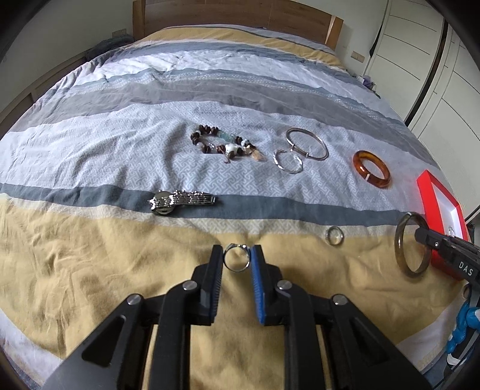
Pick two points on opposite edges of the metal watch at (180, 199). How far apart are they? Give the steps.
Physical size: about 5.6 cm
Edges: (150, 206), (209, 193)
Apparent size = sqrt((209 - 150)^2 + (206 - 193)^2) = 60 px
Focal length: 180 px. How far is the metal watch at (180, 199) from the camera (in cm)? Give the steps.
Distance = focal length * physical size / apparent size = 180 * 5.6 / 60 = 16.8 cm
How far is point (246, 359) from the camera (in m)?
0.09
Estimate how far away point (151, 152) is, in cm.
19.2
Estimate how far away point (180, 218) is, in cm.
15.7
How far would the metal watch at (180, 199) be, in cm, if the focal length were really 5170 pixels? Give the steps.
Distance = focal length * physical size / apparent size = 5170 * 5.6 / 60 = 482.5 cm
